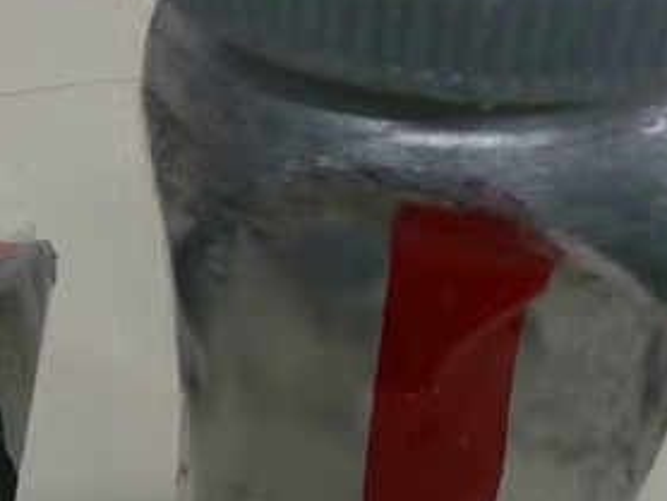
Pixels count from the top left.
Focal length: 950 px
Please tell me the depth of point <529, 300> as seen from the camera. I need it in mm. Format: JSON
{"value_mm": 66}
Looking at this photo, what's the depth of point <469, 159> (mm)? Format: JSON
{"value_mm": 61}
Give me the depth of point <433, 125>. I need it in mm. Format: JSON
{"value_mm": 60}
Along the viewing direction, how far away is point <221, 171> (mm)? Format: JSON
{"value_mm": 66}
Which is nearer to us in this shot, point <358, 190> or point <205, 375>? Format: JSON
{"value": "point <358, 190>"}
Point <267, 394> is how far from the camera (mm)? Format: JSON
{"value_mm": 77}
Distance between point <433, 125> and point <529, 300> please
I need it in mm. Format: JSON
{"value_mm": 15}
